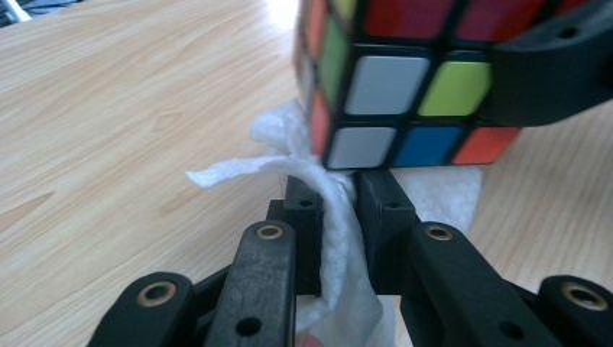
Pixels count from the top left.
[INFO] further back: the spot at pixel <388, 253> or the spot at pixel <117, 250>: The spot at pixel <117, 250>
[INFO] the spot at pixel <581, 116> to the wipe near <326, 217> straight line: 23.7 centimetres
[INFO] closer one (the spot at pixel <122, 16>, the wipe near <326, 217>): The wipe near <326, 217>
